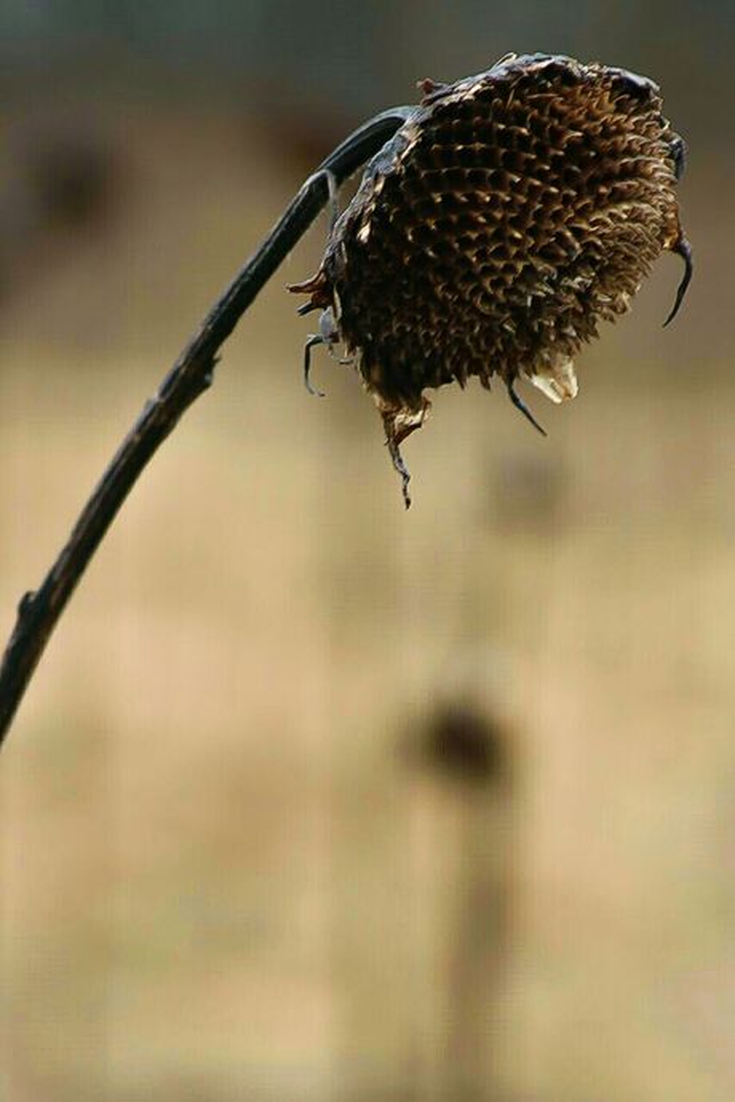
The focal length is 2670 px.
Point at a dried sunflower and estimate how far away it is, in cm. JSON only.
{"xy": [499, 233], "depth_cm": 93.1}
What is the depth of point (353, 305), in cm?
94.4
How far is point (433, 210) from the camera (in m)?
0.931
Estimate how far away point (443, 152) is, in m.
0.926
